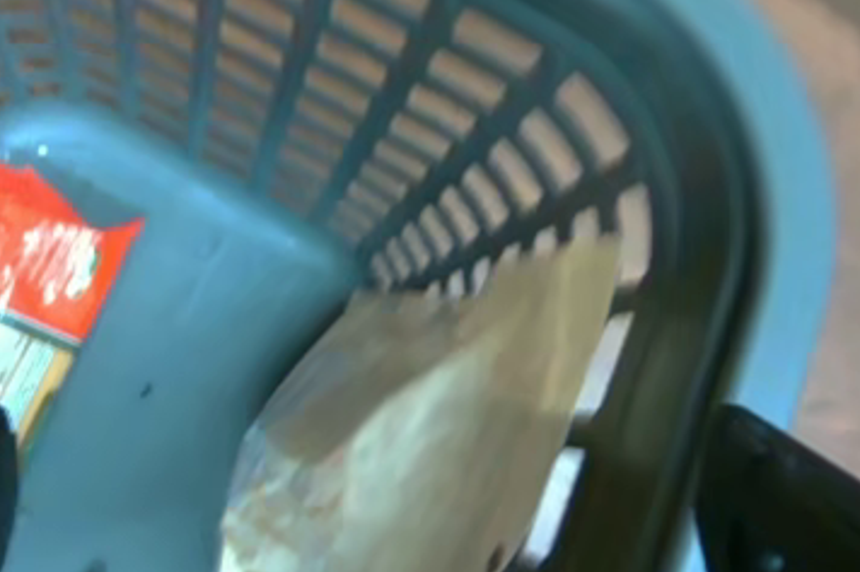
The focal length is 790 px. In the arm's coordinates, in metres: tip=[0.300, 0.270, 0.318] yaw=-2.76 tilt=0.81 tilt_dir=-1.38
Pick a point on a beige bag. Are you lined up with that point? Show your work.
Beige bag: at (404, 438)
Where the gripper would land if lowered vertically: (219, 444)
Offset right in the picture: about 0.045 m
Offset up in the picture: about 0.002 m
Picture right, in the arm's axes = (cos(yaw), sin(yaw)) = (cos(-2.76), sin(-2.76)) = (-0.928, -0.372)
Picture up, in the arm's axes = (-sin(yaw), cos(yaw)) = (0.372, -0.928)
Move = offset right * picture right + offset up * picture up = 0.045 * (-0.928, -0.372) + 0.002 * (0.372, -0.928) = (-0.041, -0.019) m
Goal = tip + move = (0.300, 0.270) + (-0.041, -0.019) = (0.259, 0.251) m
Length of the move = sqrt((-0.041)^2 + (-0.019)^2) = 0.045 m
Lined up (within 0.02 m)? 0.045 >= 0.02, so no
